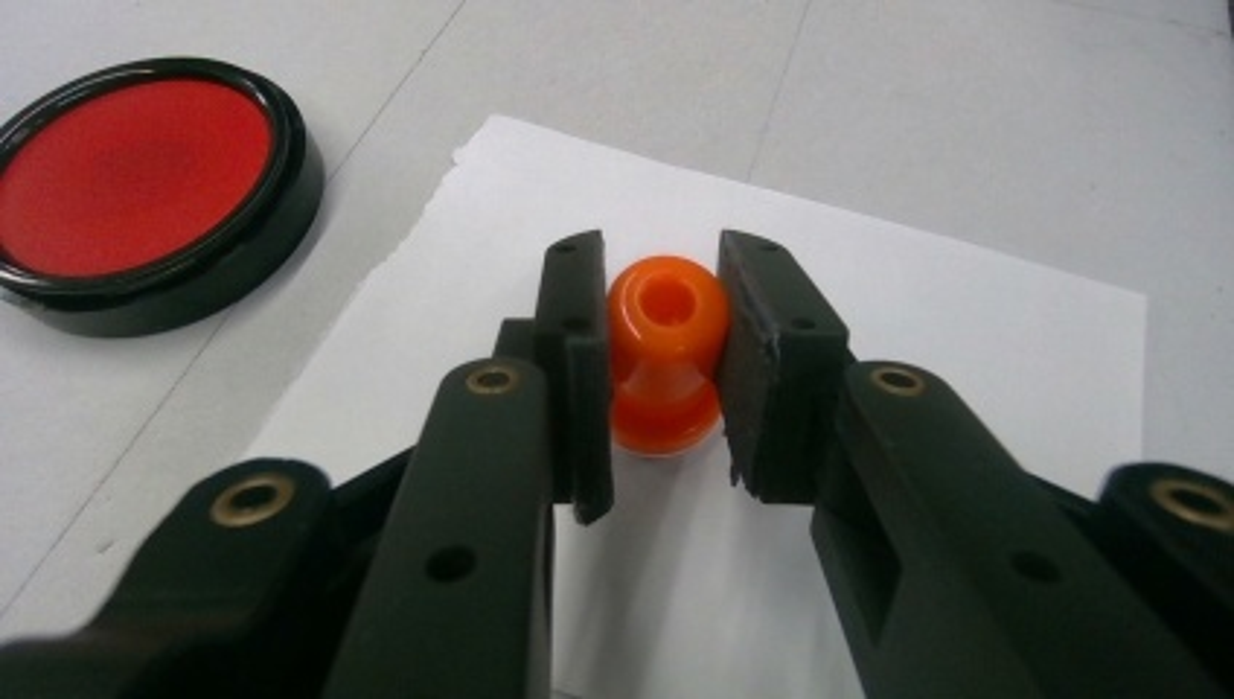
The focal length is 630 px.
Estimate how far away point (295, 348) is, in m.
0.124
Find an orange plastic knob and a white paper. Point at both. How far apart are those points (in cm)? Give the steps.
Orange plastic knob: at (665, 295), depth ~ 10.4 cm
White paper: at (691, 615), depth ~ 10.0 cm
Difference across the image ~ 5.1 cm
Depth difference = 10.4 - 10.0 = 0.4 cm
Distance = sqrt(difference across the image**2 + depth difference**2) = sqrt(5.1**2 + 0.4**2) = 5.1 cm
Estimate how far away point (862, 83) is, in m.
0.158
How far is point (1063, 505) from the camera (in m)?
0.067
